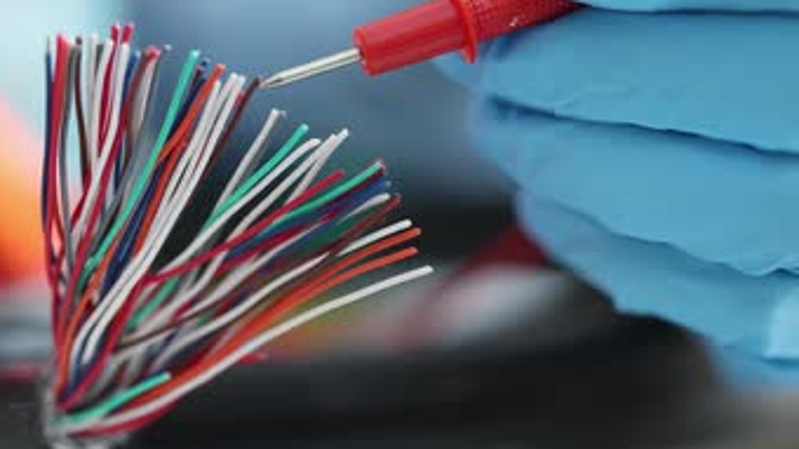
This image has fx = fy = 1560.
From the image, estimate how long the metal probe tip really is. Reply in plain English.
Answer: 0.7 inches end to end.
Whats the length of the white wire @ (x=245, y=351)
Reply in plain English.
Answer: around 3.1 inches
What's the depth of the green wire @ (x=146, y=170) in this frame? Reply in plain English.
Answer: That's 11.3 inches.
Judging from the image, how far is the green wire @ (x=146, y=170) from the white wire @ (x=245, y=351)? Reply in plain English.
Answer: Just about 1.6 inches.
